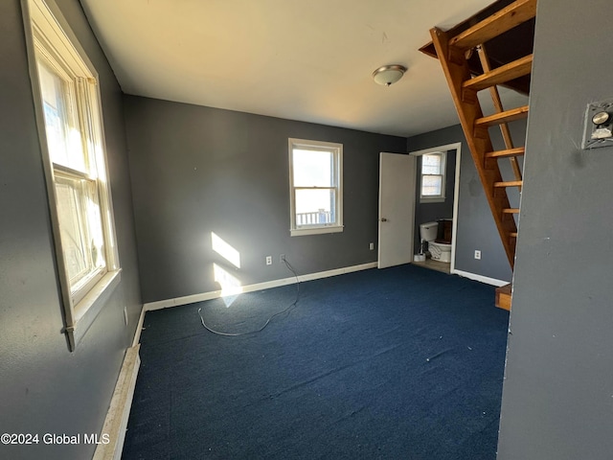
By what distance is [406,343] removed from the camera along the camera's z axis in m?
2.14

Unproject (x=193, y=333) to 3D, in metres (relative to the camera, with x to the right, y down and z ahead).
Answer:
(-1.04, 0.96, 2.34)

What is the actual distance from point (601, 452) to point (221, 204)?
3178 mm

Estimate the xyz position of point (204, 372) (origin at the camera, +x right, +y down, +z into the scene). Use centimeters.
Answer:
(-74, 103, 183)

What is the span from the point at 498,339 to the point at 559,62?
89.4 inches

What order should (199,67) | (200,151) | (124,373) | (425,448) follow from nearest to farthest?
(425,448) → (124,373) → (199,67) → (200,151)

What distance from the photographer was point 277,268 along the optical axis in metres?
3.56

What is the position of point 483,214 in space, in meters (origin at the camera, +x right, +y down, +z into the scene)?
(2.51, -0.22, 3.59)

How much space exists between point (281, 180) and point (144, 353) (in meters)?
2.39

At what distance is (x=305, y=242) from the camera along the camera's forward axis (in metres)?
3.76

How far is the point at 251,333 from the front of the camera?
235cm

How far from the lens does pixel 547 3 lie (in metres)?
0.66

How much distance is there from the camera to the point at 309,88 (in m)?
2.47

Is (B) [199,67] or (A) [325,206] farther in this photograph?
(A) [325,206]

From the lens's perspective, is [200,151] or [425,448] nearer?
[425,448]

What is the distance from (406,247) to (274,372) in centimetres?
357

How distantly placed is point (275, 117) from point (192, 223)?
1736 mm

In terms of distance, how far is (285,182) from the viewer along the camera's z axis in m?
3.50

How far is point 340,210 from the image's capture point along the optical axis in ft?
13.1

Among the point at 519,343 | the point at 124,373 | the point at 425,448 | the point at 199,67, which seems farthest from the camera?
the point at 199,67

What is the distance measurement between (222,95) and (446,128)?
3308 millimetres

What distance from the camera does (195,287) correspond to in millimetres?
3064

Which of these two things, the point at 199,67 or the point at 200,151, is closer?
the point at 199,67
